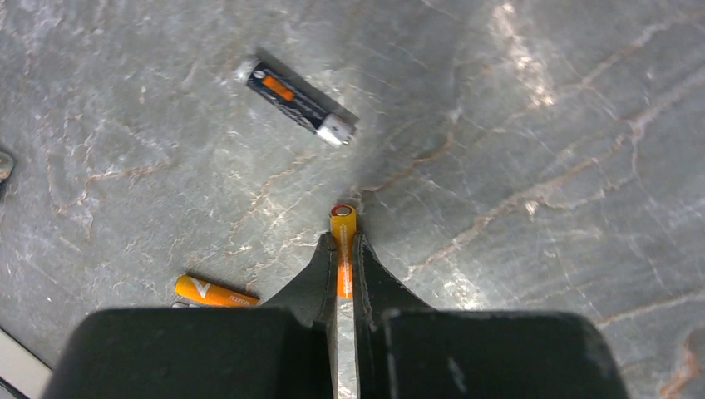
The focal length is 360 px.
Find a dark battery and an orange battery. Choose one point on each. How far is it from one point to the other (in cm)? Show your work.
Dark battery: pixel (255, 74), depth ≈ 11.6 cm
Orange battery: pixel (194, 288), depth ≈ 18.1 cm
Difference across the image ≈ 9.8 cm
Depth difference = 18.1 − 11.6 = 6.5 cm
Straight-line distance = √(difference across the image² + depth difference²) = √(9.8² + 6.5²) = 11.8 cm
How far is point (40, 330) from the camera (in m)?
0.25
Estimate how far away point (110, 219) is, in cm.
17.8
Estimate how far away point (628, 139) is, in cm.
11.1
